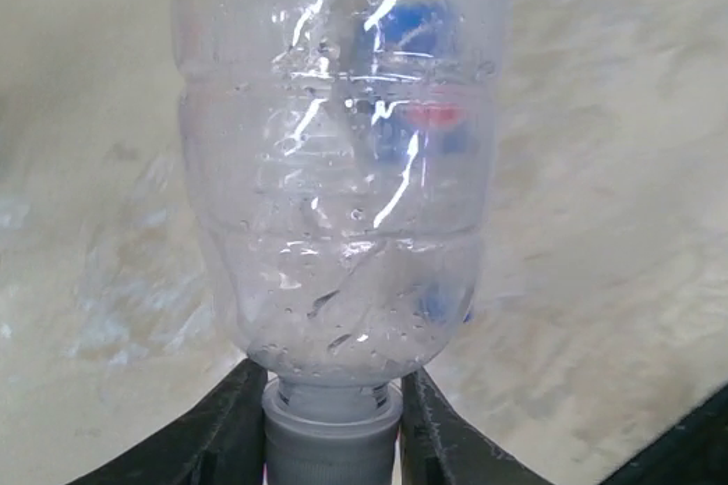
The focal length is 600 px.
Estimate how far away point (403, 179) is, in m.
0.100
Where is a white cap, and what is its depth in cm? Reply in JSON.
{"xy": [329, 460], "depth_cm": 11.4}
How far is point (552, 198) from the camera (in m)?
0.399
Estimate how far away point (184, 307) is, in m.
0.327
